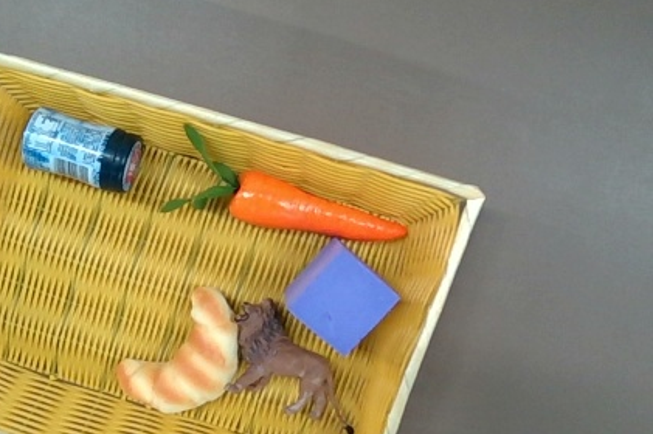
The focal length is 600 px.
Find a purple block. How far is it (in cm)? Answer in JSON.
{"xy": [340, 299], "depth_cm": 44.6}
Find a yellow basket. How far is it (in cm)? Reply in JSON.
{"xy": [51, 278], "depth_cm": 51.0}
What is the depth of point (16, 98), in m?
0.466
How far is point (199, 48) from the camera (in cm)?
48.6
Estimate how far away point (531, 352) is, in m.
0.517
